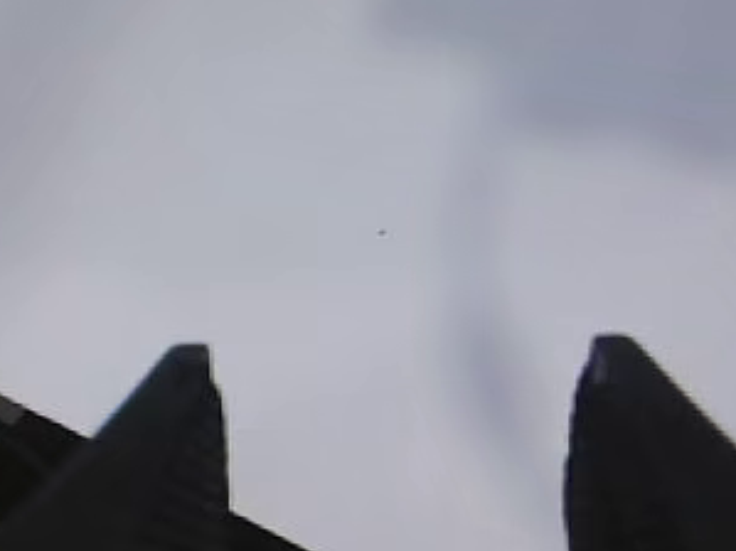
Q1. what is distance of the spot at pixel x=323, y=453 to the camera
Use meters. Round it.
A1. Approx. 0.31 m.

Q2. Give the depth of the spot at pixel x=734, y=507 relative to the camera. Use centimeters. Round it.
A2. Approx. 9 cm.

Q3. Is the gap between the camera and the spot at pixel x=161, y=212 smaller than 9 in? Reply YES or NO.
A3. NO.

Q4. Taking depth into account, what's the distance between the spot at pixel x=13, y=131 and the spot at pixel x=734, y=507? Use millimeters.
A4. Approx. 272 mm.

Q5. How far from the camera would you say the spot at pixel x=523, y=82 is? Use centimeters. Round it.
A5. Approx. 29 cm.

